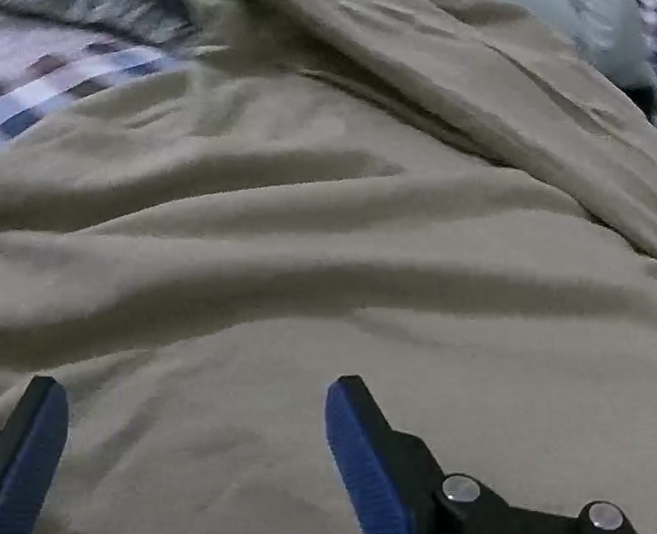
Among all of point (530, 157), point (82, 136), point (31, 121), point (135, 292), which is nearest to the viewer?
point (135, 292)

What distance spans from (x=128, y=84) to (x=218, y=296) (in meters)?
0.145

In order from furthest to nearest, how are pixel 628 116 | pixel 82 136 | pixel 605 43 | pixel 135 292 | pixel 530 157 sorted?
pixel 605 43 → pixel 628 116 → pixel 530 157 → pixel 82 136 → pixel 135 292

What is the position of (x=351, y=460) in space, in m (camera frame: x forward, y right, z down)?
(0.099, 0.006, 0.038)

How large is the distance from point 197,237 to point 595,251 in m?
0.220

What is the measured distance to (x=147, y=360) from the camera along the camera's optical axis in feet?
0.623

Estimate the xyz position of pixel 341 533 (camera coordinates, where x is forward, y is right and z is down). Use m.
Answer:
(0.162, 0.008, 0.089)

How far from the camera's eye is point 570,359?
0.211 meters

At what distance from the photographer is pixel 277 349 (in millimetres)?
194

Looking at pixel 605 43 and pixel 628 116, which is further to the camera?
pixel 605 43

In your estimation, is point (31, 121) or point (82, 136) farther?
point (31, 121)

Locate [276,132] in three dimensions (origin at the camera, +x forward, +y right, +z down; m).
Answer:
(0.277, -0.027, -0.073)

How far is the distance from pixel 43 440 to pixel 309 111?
25.6 centimetres

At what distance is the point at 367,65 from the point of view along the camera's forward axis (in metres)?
0.325

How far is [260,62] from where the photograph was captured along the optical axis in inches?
12.90

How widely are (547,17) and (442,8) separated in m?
0.244

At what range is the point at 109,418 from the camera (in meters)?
0.180

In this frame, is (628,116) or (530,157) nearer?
(530,157)

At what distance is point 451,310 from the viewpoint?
0.216 meters

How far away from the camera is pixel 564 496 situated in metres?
0.169

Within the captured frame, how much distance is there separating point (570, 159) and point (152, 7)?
0.311 meters

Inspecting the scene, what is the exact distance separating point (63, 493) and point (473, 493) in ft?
0.524

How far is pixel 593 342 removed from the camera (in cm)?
22.0
